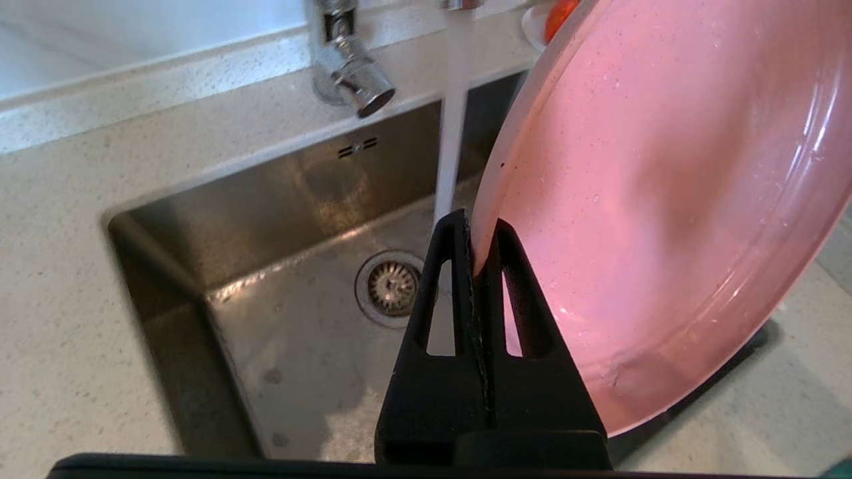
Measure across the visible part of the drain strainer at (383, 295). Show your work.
Physical size: about 11.4 cm
Edges: (376, 321), (397, 250)
Size in the image = sqrt((397 - 376)^2 + (321 - 250)^2) = 74 px
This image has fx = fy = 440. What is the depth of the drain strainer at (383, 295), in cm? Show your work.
Distance from the camera = focal length * physical size / size in the image = 440 * 11.4 / 74 = 67.8 cm
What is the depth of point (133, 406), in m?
0.316
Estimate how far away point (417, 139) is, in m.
0.563
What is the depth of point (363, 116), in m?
0.427
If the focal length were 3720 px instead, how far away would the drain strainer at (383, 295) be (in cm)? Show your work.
Distance from the camera = focal length * physical size / size in the image = 3720 * 11.4 / 74 = 573.1 cm
